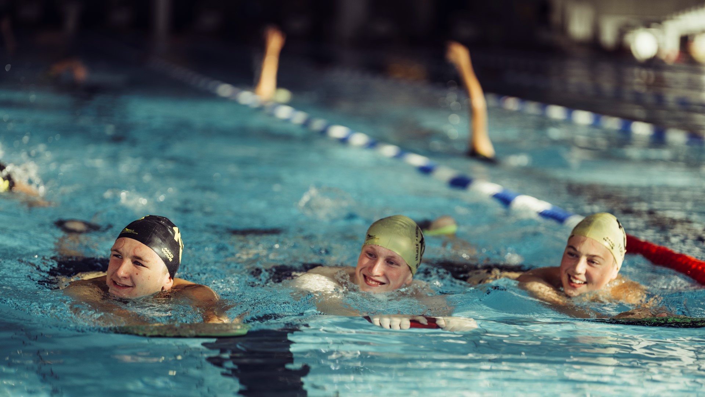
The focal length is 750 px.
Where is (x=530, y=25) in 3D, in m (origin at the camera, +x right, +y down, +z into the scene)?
(6.25, -6.05, 26.38)

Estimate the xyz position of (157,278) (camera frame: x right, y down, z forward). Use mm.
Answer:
(-830, 342, 3207)

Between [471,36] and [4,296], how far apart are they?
2499 centimetres

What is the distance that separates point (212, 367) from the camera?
2717mm

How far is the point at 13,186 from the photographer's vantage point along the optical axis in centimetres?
487

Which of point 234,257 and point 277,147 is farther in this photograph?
point 277,147

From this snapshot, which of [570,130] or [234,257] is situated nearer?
[234,257]

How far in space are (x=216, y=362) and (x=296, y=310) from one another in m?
0.66

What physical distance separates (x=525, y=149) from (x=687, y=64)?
13356 mm

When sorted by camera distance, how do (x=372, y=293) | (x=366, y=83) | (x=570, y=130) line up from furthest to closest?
(x=366, y=83) → (x=570, y=130) → (x=372, y=293)

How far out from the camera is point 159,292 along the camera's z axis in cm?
326

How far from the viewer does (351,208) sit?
585 cm

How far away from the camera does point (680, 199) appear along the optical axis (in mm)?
6480

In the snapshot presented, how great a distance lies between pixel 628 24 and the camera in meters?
25.8

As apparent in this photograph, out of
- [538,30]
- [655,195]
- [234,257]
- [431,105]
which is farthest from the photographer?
[538,30]

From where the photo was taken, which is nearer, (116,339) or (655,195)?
(116,339)

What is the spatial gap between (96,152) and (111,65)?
32.0 ft

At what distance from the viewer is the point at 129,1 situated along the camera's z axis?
34156 millimetres

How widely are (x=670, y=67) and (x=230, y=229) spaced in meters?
17.0

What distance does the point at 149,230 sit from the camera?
10.4 ft

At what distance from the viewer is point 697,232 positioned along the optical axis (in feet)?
17.6

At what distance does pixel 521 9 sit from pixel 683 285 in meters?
23.6

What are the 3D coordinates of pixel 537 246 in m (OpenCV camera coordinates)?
(1.25, 0.32, 5.07)
